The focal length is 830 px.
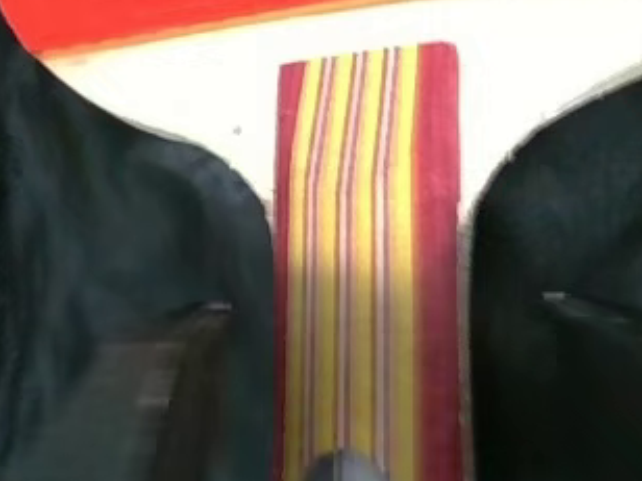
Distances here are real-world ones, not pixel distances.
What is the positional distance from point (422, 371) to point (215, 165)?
43 mm

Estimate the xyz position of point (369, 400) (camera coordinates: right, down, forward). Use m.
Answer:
(0.006, 0.020, 0.104)

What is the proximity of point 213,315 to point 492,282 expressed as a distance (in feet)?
0.123

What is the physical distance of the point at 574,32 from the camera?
11.3 cm

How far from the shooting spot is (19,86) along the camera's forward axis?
14.6cm

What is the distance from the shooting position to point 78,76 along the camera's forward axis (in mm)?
130

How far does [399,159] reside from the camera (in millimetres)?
112

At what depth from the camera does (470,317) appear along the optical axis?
4.26 inches

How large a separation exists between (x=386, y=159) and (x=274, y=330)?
2.8 centimetres

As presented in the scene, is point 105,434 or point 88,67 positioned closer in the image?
point 105,434

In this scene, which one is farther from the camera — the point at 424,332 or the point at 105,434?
the point at 424,332

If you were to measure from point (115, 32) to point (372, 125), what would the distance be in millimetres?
46

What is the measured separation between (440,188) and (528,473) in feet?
0.124

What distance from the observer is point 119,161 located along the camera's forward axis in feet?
0.436

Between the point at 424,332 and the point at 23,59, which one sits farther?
the point at 23,59

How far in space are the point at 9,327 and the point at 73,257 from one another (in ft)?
0.054

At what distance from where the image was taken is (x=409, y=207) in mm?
110

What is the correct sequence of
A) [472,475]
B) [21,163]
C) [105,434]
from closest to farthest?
[105,434] < [472,475] < [21,163]

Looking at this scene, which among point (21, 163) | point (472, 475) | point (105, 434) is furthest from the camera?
point (21, 163)

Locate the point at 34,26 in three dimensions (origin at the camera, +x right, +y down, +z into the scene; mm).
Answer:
(-47, -35, 133)

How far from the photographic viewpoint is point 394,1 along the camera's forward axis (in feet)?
0.390

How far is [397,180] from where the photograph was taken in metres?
0.111

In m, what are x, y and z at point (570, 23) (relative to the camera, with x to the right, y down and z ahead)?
(0.034, -0.030, 0.113)
